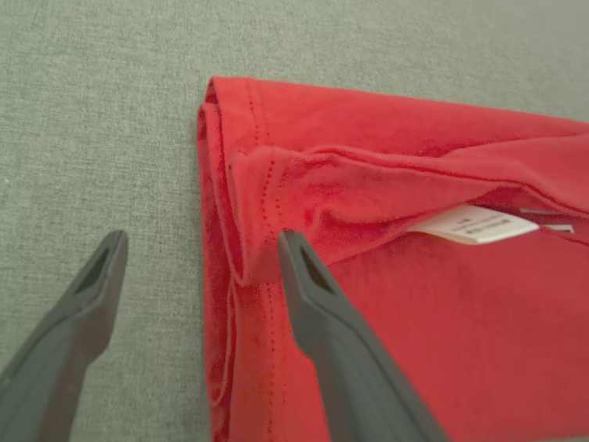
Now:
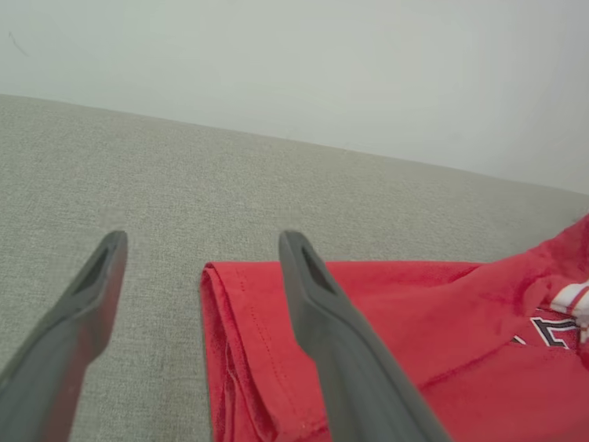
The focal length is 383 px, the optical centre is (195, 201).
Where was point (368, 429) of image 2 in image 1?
on the gripper
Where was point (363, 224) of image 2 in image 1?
[509, 59]
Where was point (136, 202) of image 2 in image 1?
[200, 13]
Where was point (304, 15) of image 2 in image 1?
out of view
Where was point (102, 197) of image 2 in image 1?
[147, 3]
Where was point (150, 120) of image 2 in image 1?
out of view
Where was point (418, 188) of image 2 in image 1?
[556, 12]
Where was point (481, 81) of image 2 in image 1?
out of view
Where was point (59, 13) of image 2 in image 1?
out of view
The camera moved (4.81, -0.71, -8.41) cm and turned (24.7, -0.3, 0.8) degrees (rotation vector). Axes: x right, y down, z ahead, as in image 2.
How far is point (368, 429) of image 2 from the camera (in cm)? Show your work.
Match in image 1: it moves with the camera, so can't triangulate
Estimated depth ≈ 5.8 cm
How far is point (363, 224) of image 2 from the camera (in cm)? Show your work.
Match in image 1: (509, 59)
Lens distortion: too large to triangulate
Estimated depth ≈ 32.0 cm
